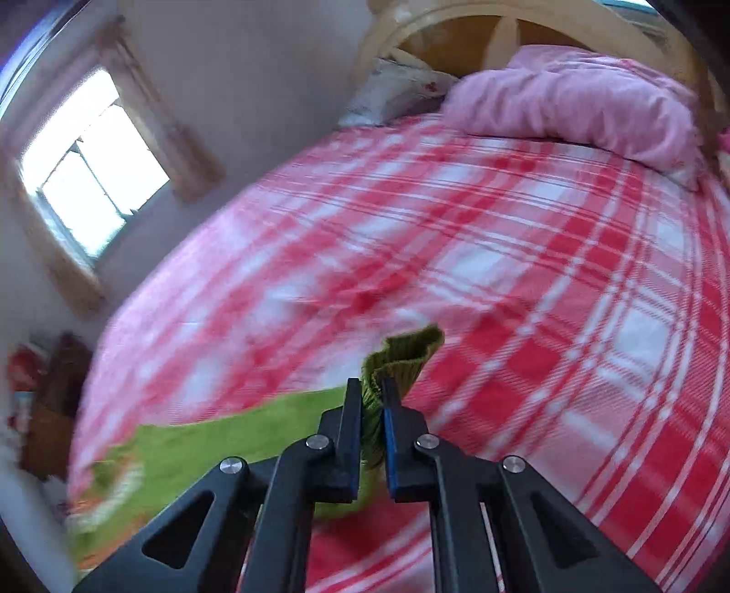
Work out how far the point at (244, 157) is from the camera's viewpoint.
160.5 cm
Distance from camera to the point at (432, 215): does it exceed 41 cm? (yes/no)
No
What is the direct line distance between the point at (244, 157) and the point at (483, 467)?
211.5 cm
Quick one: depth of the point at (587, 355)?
14.3 cm
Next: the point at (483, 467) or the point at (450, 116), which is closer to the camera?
The point at (483, 467)
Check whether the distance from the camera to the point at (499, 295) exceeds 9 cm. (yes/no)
Yes
